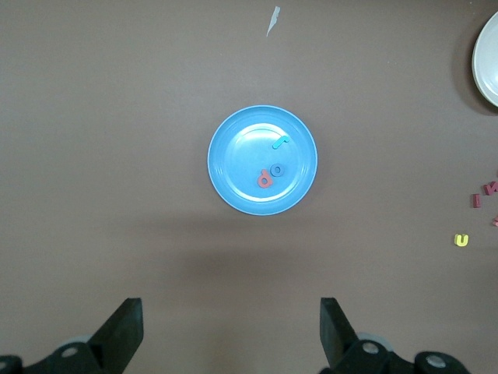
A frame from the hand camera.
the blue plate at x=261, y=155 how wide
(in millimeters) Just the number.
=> 196
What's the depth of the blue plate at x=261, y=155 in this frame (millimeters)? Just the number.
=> 561
